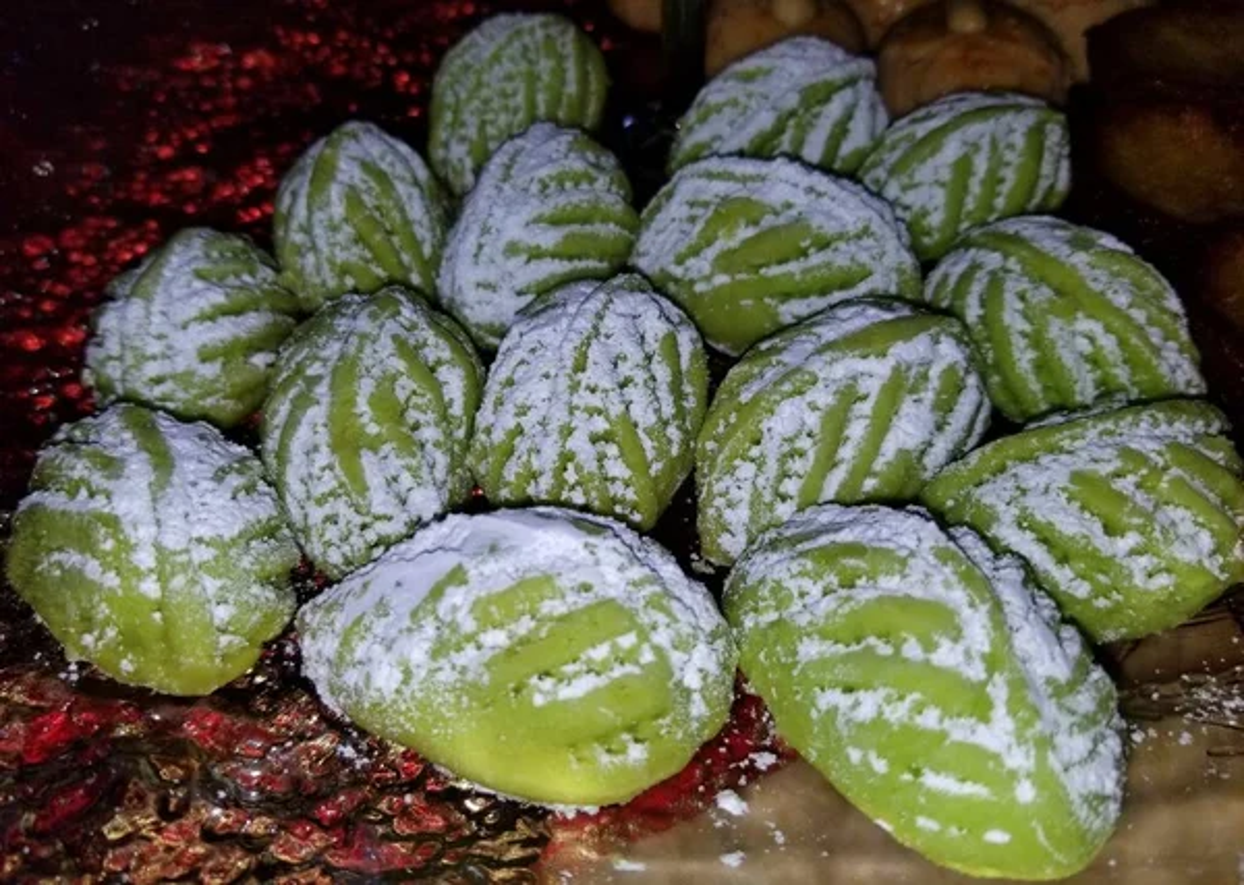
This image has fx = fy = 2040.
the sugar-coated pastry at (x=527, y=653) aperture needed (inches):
1.4
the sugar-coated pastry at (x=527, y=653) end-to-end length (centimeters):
5.3
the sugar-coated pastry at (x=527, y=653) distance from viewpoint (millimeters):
247
